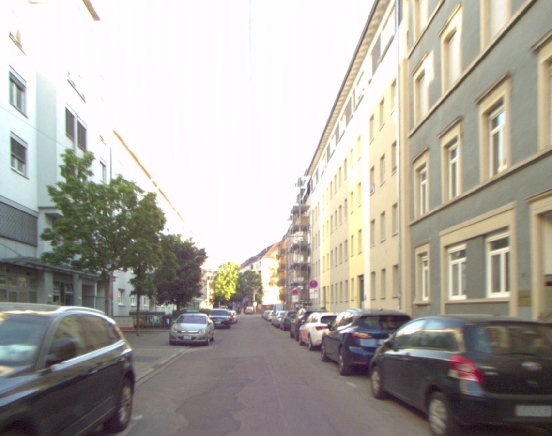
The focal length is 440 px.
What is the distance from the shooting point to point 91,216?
17.5m

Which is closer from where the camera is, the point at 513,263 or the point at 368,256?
the point at 513,263

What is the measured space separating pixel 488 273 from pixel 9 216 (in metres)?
18.6

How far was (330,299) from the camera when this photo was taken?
35.9m

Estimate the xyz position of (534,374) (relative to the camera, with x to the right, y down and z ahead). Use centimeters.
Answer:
(277, 166, 461)

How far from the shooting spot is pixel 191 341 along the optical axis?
1799 centimetres

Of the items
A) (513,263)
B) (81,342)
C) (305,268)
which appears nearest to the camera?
(81,342)

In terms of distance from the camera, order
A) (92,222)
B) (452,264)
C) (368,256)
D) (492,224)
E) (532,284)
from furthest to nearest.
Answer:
(368,256) → (92,222) → (452,264) → (492,224) → (532,284)

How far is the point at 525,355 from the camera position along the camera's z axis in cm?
485

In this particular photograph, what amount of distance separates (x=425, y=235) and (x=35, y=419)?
52.0 feet

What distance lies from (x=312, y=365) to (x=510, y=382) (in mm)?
7327

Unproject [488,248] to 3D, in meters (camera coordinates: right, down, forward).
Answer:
(5.97, 0.93, 12.88)

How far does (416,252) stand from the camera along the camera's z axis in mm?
17844

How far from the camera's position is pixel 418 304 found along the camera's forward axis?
17.4m

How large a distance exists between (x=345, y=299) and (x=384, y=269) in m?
8.67

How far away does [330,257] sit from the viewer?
36.1m

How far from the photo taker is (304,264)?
4983 cm

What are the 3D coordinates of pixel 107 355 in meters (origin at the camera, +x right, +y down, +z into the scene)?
(-2.14, 1.71, 5.25)

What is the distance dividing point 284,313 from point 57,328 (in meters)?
27.8

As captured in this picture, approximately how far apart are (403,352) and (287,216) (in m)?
48.7

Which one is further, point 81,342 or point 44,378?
point 81,342

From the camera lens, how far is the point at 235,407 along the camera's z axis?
6944 millimetres

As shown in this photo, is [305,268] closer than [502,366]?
No
